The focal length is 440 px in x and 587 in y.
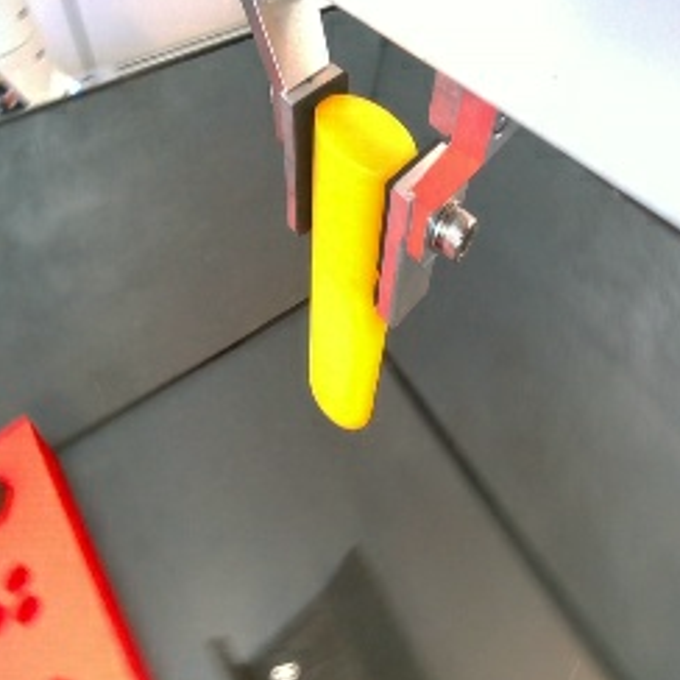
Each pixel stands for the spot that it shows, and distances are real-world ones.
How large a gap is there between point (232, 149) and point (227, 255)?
7.9 centimetres

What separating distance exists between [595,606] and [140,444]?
38.1cm

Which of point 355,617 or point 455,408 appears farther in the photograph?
point 455,408

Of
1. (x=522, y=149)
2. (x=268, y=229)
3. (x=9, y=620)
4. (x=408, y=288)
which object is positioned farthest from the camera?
(x=268, y=229)

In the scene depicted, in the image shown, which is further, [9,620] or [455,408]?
[455,408]

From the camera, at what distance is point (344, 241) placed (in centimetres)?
13.3

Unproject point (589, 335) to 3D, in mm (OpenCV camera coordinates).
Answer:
(191, -2, 338)

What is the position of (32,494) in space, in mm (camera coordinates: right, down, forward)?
(-230, 87, 315)

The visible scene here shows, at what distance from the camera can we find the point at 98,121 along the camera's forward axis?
38.2 centimetres

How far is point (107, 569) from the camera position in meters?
0.338

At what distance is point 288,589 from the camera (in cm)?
33.6

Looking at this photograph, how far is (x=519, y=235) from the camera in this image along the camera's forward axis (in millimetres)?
375

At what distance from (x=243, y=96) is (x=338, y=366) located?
1.122 feet

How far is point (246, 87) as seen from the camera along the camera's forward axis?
0.435 meters

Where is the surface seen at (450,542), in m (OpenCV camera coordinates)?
(0.089, 0.123, 0.357)

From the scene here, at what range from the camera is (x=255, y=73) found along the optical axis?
0.438 meters

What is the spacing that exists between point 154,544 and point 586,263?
15.08 inches

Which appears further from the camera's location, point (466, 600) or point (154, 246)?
point (154, 246)

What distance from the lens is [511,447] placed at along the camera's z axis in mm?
361

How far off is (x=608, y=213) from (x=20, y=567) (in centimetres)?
46.9

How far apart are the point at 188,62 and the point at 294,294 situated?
0.198m

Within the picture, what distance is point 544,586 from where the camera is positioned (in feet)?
1.116

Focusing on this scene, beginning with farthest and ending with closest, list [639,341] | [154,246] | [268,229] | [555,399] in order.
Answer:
[268,229]
[154,246]
[555,399]
[639,341]
